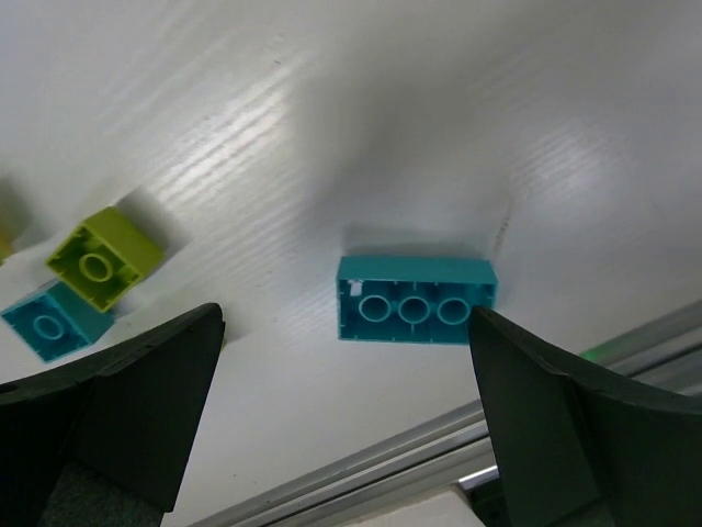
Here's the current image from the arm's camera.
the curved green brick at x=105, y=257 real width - 3.6 centimeters
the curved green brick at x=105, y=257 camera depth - 17.8 centimeters
